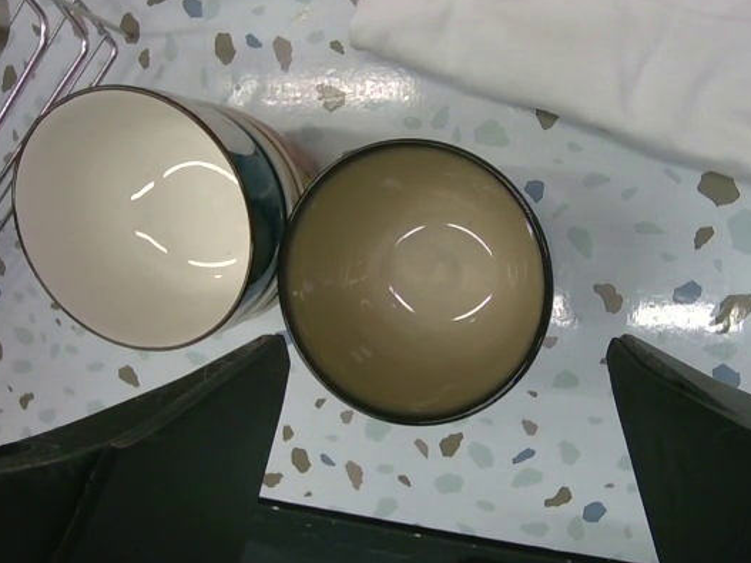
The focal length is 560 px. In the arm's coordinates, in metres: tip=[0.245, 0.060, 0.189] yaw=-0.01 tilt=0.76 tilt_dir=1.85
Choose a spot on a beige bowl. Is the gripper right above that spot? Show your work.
Beige bowl: pixel (415, 288)
Where the gripper would land: (513, 276)
Gap right in the image: about -0.055 m
Gap up in the image: about -0.013 m
Image right, in the arm's axes = (cos(yaw), sin(yaw)) = (cos(-0.01), sin(-0.01)) = (1.000, -0.010)
Image up, in the arm's axes = (-sin(yaw), cos(yaw)) = (0.010, 1.000)
Move = gap right * image right + gap up * image up = -0.055 * (1.000, -0.010) + (-0.013) * (0.010, 1.000) = (-0.055, -0.012) m
Goal = tip + move = (0.245, 0.060) + (-0.055, -0.012) = (0.190, 0.048) m
Distance to move = sqrt((-0.055)^2 + (-0.012)^2) = 0.056 m
Lined up (within 0.02 m)? 0.056 >= 0.02, so no
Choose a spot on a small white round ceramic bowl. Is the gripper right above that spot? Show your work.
Small white round ceramic bowl: pixel (151, 208)
Where the gripper would land: (513, 276)
Gap right in the image: about -0.162 m
Gap up in the image: about 0.030 m
Image right, in the arm's axes = (cos(yaw), sin(yaw)) = (cos(-0.01), sin(-0.01)) = (1.000, -0.010)
Image up, in the arm's axes = (-sin(yaw), cos(yaw)) = (0.010, 1.000)
Move = gap right * image right + gap up * image up = -0.162 * (1.000, -0.010) + 0.030 * (0.010, 1.000) = (-0.162, 0.032) m
Goal = tip + move = (0.245, 0.060) + (-0.162, 0.032) = (0.083, 0.092) m
Distance to move = sqrt((-0.162)^2 + 0.032^2) = 0.165 m
Lined up (within 0.02 m)? 0.165 >= 0.02, so no
